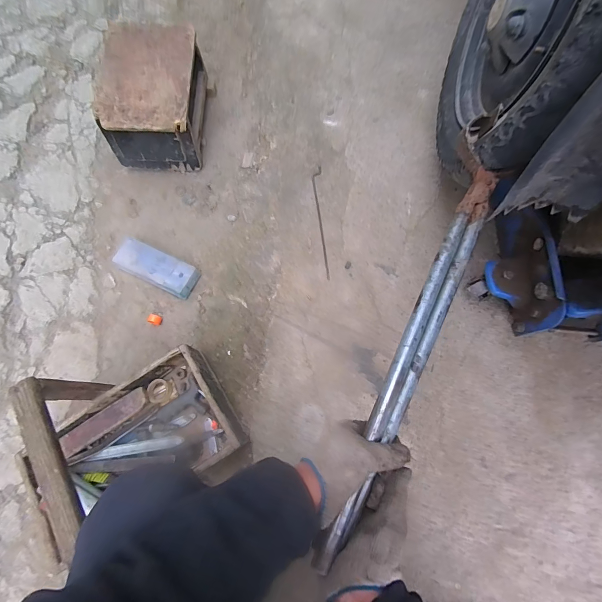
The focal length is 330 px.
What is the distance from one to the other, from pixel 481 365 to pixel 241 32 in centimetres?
117.1

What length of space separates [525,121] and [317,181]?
1.588 ft

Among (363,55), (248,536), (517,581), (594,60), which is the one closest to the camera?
(248,536)

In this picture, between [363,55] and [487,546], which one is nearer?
[487,546]

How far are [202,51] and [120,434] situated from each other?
1.101 metres

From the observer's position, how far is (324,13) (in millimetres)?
1011

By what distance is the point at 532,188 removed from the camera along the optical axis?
439 mm

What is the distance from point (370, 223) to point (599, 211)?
1.382 ft

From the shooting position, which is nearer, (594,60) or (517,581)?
(594,60)

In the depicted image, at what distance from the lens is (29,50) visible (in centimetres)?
101.5

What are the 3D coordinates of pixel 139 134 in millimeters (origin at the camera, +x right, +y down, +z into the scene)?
(-385, -397, 783)

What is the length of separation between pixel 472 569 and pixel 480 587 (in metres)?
0.031

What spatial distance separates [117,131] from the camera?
76.7 centimetres

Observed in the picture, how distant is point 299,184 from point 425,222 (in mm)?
325

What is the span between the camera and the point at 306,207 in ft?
2.667

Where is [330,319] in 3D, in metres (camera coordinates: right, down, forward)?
(0.065, 0.041, 0.733)

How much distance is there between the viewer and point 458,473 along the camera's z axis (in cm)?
65.0

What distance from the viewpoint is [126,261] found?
80.0 centimetres

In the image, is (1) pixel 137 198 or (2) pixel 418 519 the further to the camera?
(1) pixel 137 198

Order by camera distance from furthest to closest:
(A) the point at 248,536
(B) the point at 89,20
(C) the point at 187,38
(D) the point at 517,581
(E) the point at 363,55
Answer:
(B) the point at 89,20, (E) the point at 363,55, (C) the point at 187,38, (D) the point at 517,581, (A) the point at 248,536

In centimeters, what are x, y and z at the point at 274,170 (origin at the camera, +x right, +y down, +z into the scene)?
(-6.8, -34.1, 86.0)

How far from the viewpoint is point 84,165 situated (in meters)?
0.917

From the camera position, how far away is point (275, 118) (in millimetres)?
909
